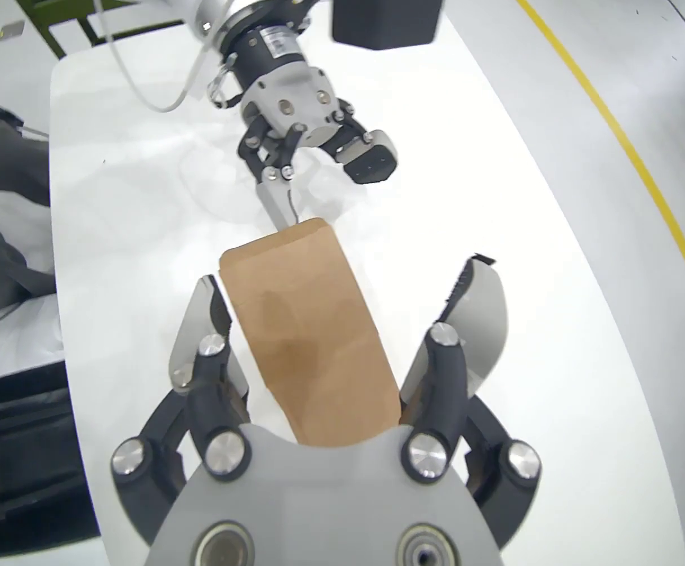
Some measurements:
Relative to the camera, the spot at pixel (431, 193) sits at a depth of 12.9 inches.
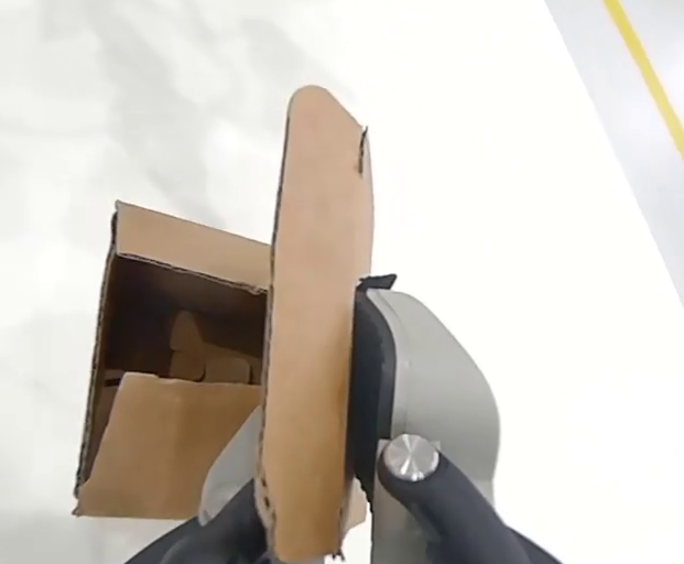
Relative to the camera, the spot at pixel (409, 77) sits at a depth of 13.5 inches.
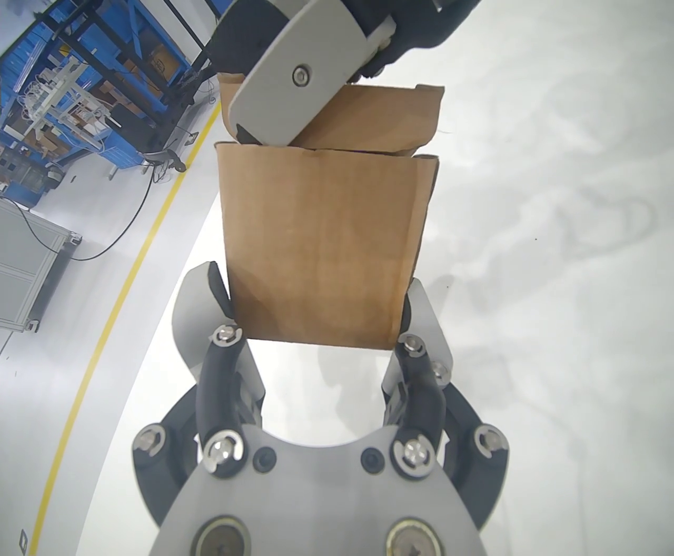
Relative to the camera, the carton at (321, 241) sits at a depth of 4.1 inches.
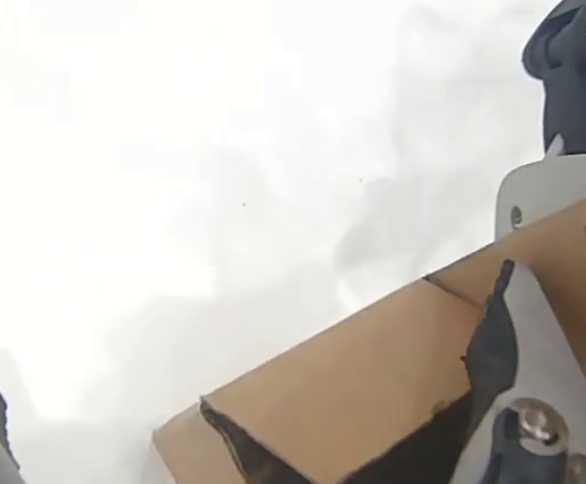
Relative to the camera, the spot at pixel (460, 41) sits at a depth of 14.5 inches.
